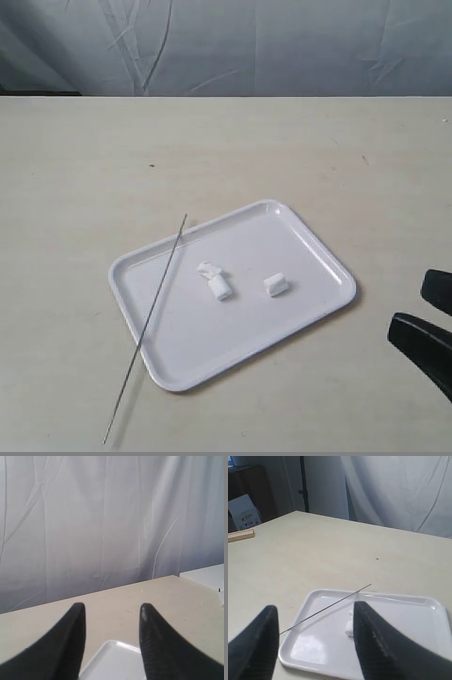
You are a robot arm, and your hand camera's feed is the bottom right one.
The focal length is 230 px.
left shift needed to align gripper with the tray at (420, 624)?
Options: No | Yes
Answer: No
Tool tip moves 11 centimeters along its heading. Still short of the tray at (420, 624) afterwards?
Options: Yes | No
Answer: Yes
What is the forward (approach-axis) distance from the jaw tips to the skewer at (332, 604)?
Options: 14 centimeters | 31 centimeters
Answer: 31 centimeters
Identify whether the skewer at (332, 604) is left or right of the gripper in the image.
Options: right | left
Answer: right
